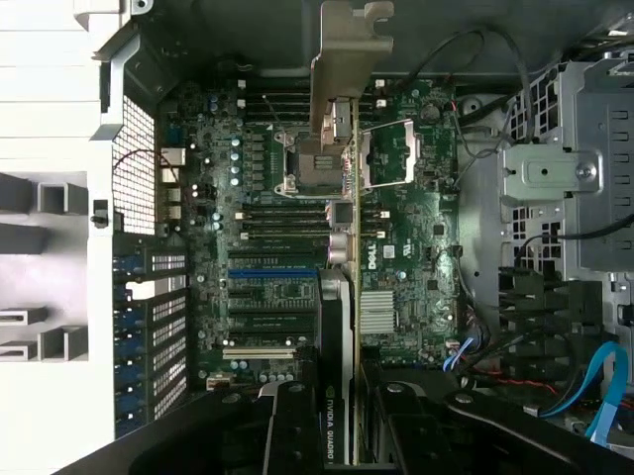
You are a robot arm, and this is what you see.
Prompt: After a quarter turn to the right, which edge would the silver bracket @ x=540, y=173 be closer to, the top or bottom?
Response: bottom

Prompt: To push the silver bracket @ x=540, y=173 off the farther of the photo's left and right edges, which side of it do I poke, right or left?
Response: right

